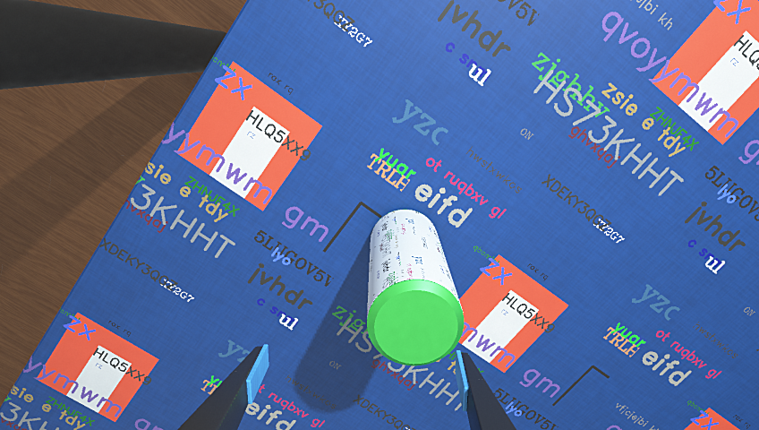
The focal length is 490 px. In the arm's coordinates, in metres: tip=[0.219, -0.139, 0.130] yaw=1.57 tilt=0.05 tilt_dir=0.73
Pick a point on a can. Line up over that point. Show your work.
Can: at (411, 291)
Spot straight below the gripper: (370, 192)
Error right in the image ≈ 0.023 m
Error up in the image ≈ -0.017 m
Image right, in the arm's axes = (cos(yaw), sin(yaw)) = (cos(1.57), sin(1.57)) = (0.001, 1.000)
Image up, in the arm's axes = (-sin(yaw), cos(yaw)) = (-1.000, 0.001)
Move = error right * image right + error up * image up = 0.023 * (0.001, 1.000) + (-0.017) * (-1.000, 0.001) = (0.017, 0.023) m
New position = tip + move = (0.219, -0.139) + (0.017, 0.023) = (0.236, -0.116) m
Distance to move = sqrt(0.017^2 + 0.023^2) = 0.029 m
Lined up before moving (within 0.02 m)? 0.029 >= 0.02, so no
